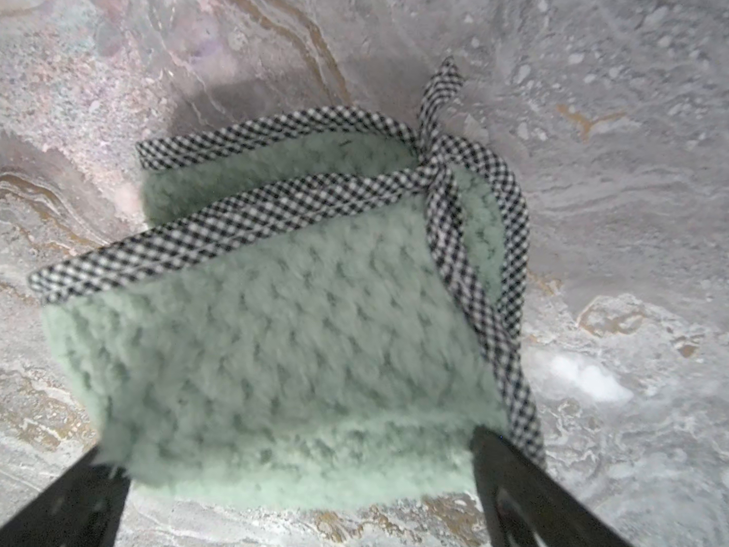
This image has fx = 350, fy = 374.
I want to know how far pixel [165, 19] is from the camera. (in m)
~0.107 m.
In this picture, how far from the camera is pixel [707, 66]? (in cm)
~12.2 cm.
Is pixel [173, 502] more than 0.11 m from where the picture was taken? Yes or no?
Yes.
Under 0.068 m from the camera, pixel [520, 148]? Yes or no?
No.
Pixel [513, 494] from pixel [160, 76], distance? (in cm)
~15.9 cm.
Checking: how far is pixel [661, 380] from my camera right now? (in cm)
~15.7 cm.
